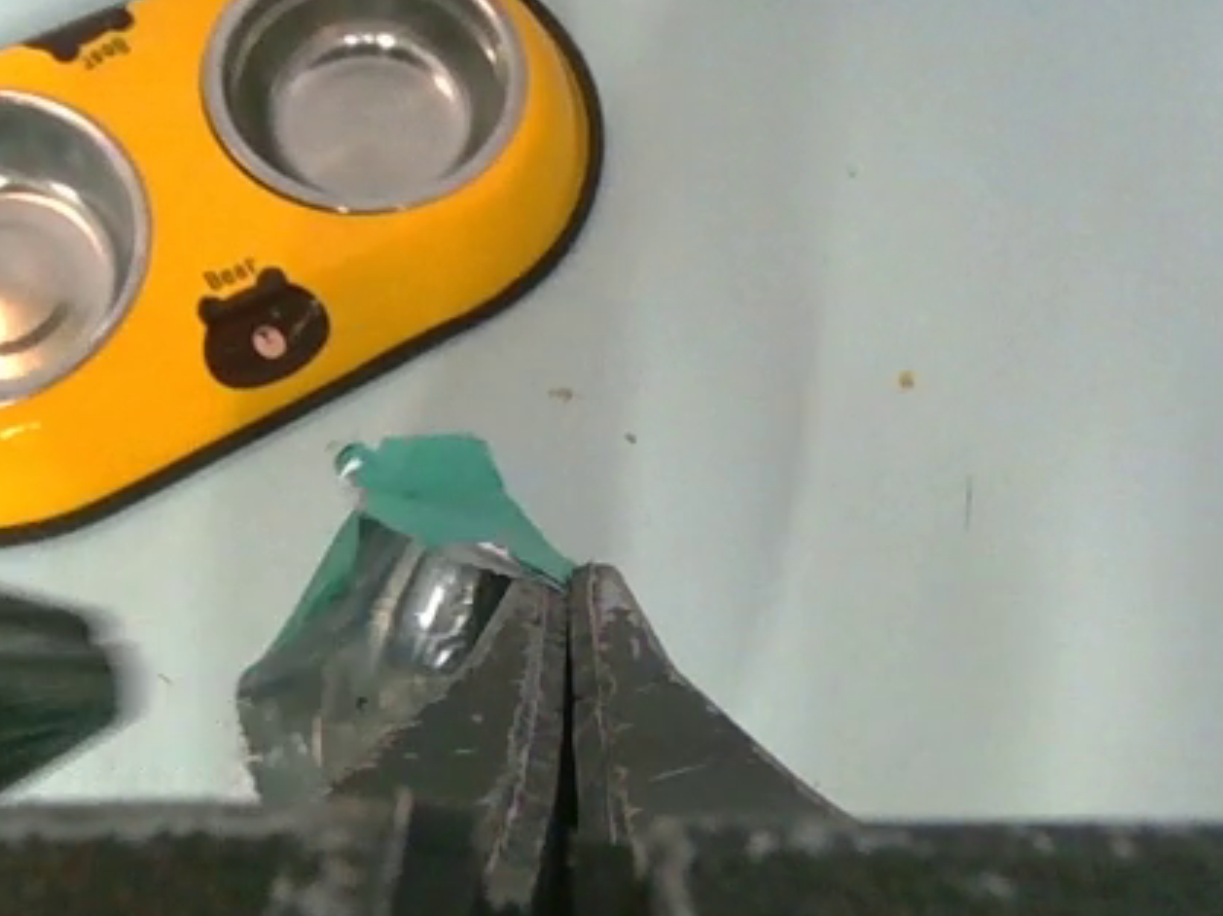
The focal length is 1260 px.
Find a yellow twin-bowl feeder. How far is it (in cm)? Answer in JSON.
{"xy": [176, 214], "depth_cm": 49.6}
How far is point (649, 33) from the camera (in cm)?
60.0
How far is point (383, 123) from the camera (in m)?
0.564
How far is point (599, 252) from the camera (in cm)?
56.1
